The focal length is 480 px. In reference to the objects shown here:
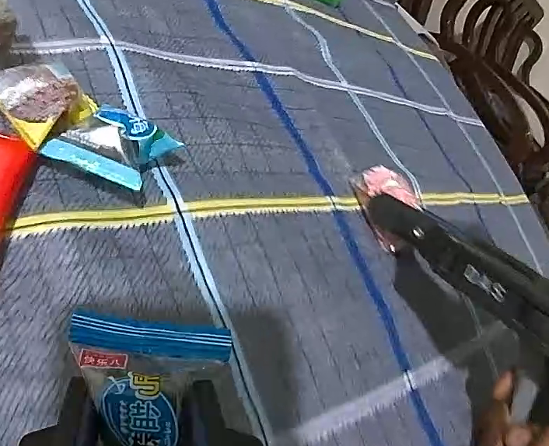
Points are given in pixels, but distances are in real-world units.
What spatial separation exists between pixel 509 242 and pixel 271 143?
0.954ft

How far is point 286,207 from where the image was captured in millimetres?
253

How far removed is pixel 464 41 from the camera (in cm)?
206.6

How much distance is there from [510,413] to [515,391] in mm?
12

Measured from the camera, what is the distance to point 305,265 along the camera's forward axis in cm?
23.9

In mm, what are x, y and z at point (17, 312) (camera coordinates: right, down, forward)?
(-87, 30, 144)

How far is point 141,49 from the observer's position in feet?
0.85

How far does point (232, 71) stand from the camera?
296 millimetres

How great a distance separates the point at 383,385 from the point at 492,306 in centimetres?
7.0

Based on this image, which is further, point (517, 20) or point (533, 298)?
point (517, 20)

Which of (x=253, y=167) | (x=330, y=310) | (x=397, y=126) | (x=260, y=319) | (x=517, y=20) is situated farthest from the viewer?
(x=517, y=20)

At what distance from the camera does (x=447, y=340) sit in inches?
11.21

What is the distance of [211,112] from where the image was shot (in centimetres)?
26.0

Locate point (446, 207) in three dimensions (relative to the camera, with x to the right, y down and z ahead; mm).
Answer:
(142, -15, 375)

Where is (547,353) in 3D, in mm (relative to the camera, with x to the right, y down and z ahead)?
(126, 52, 185)

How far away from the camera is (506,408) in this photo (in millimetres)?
224

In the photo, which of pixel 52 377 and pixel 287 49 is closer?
pixel 52 377

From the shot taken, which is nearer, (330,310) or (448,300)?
(330,310)

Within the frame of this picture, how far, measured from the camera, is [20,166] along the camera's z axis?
0.527 feet

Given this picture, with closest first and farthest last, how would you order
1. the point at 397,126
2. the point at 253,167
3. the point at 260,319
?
the point at 260,319, the point at 253,167, the point at 397,126

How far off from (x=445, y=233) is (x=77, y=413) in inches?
7.62

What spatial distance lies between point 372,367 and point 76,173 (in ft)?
0.56

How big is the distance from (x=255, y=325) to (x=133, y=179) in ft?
0.26
